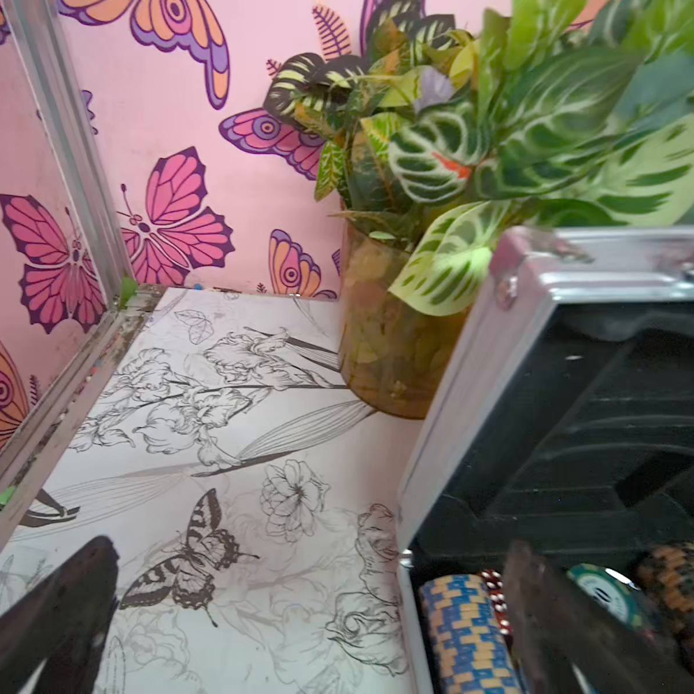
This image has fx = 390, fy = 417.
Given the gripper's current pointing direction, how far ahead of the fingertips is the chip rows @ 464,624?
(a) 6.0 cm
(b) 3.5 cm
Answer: a
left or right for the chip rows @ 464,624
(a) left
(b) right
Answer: b
